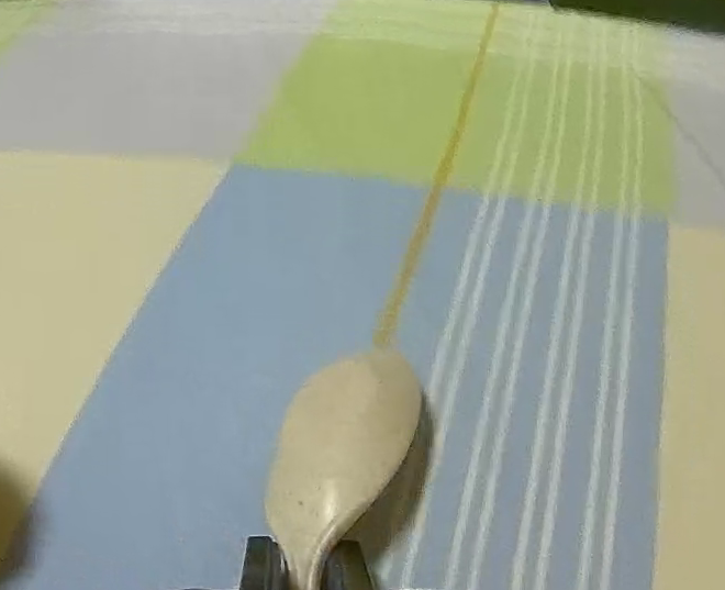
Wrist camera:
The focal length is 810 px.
Which one is more distant from the lens: the spoon at pixel <341, 449> or pixel <679, 165>? pixel <679, 165>
how far away is the spoon at pixel <341, 449> from pixel <532, 314>
Roughly is fine. 0.09 m
How far apart, point to point, are pixel <210, 295> and pixel <660, 357>? Roughly is fine. 0.13 m
what is the distance from camera to pixel <20, 185> minus the distance to pixel <660, 357>
Roughly is fine. 0.06 m
Between pixel <688, 86> and pixel <532, 314>, which is at greater depth? pixel <688, 86>
What's the distance between pixel <20, 185> and pixel <679, 165>? Roughly is fine. 0.23 m
what is distance of pixel <576, 282> to the camera
Roughly is fine. 0.23 m
Taking depth into account, what's the distance between pixel <688, 86> and pixel <576, 282>? Roughly is fine. 0.13 m
